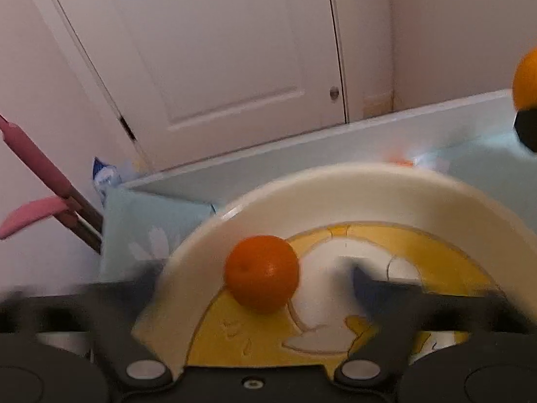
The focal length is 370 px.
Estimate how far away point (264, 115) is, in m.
1.29
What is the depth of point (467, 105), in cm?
19.6
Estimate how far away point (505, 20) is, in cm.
49.6
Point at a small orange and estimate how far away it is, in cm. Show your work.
Location: (263, 266)
Opposite edges: (261, 235), (261, 312)
Size in pixels = 312 − 235 = 77 px
Real size ≈ 3.7 cm
Depth = focal length × real size / size in pixels = 370 × 3.7 / 77 = 17.8 cm
